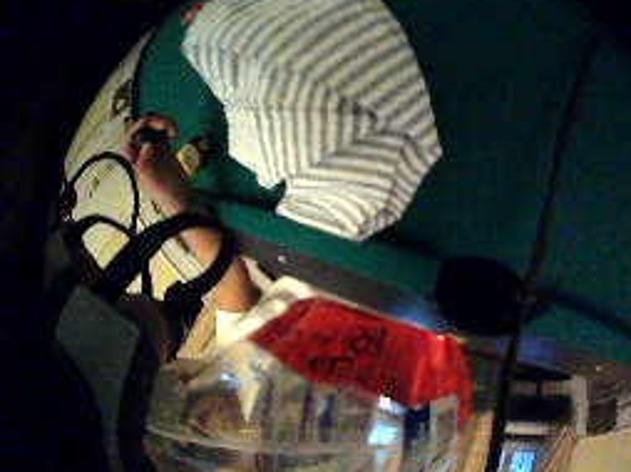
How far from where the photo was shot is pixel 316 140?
0.503ft

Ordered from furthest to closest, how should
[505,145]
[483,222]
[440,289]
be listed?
[440,289]
[483,222]
[505,145]

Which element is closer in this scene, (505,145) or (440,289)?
(505,145)

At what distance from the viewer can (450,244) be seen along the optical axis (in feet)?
0.57

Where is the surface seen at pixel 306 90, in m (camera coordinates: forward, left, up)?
(0.125, 0.013, 0.104)

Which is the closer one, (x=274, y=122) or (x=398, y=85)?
(x=398, y=85)

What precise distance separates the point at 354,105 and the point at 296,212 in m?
0.14

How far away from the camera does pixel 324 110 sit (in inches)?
5.17

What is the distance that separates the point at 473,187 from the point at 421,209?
2.17 inches

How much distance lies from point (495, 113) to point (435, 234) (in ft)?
0.43

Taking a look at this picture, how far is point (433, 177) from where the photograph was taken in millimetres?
150

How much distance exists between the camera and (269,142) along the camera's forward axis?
178 mm

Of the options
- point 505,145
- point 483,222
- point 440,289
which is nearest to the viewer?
point 505,145

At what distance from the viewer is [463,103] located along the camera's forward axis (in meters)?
0.10

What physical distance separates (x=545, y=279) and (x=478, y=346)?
15.2 cm

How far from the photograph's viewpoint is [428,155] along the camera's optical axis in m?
0.13

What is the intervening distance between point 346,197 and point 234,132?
0.16m

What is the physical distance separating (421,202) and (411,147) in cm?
5.9

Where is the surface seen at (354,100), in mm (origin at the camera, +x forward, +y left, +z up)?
(115, -19, 90)

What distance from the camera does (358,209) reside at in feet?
0.60

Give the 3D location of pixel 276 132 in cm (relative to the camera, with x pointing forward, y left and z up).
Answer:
(16.6, 3.8, 9.0)

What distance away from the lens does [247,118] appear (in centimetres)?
17.8

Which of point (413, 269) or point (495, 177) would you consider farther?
point (413, 269)
